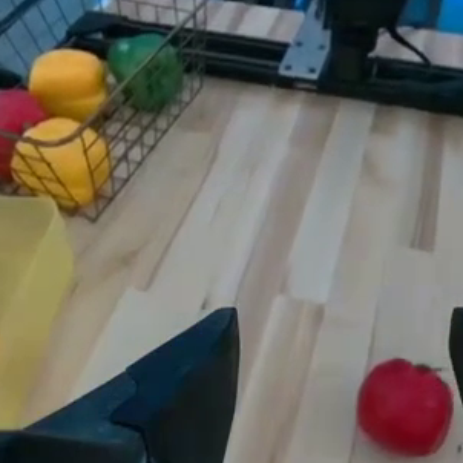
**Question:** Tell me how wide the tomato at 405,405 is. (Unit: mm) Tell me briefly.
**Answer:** The real-world width of the tomato at 405,405 is close to 60 mm.

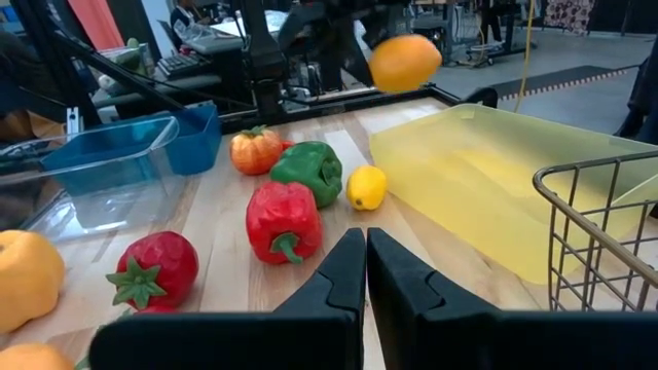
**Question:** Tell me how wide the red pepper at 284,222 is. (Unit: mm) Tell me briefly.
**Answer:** The real-world width of the red pepper at 284,222 is close to 71 mm.

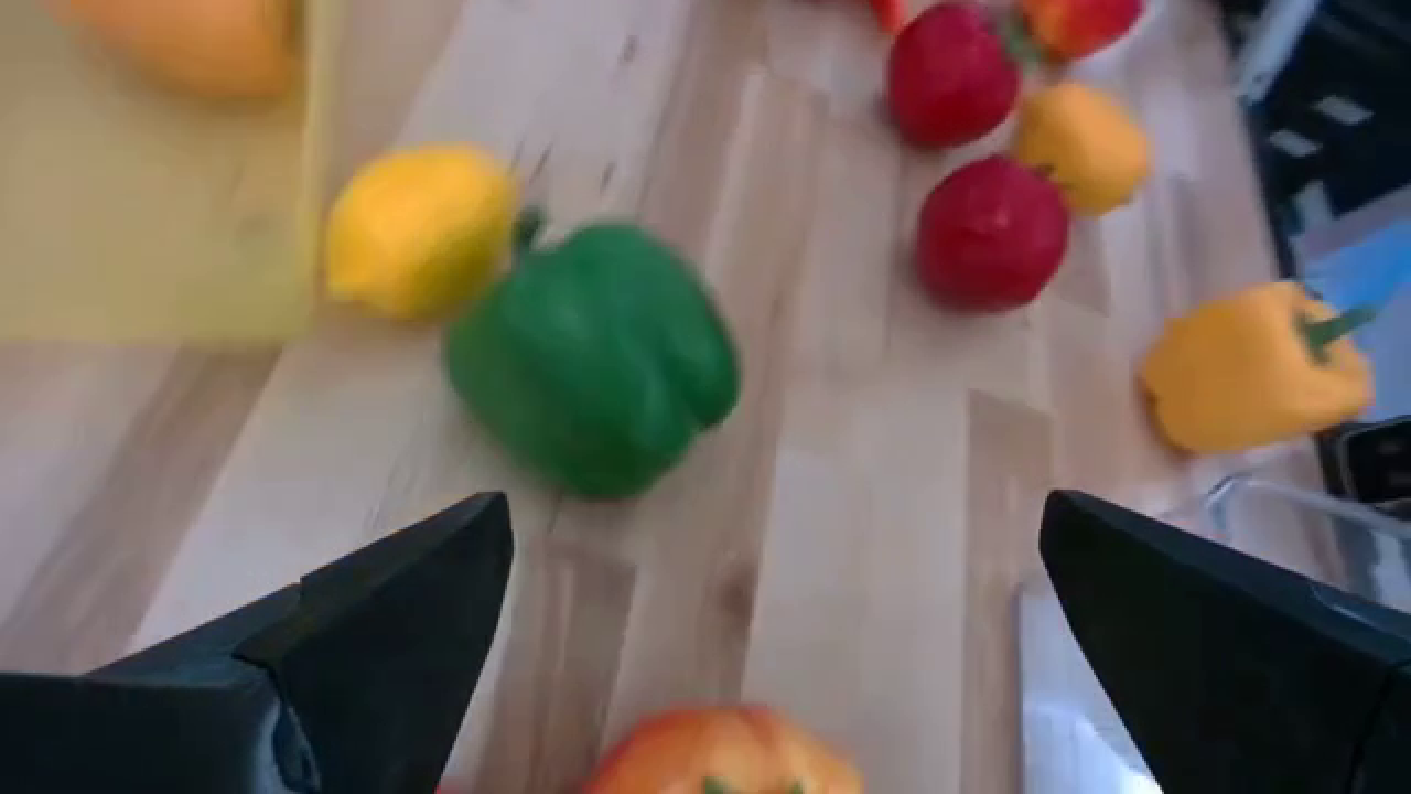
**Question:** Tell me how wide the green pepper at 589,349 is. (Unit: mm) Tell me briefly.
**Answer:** The real-world width of the green pepper at 589,349 is close to 73 mm.

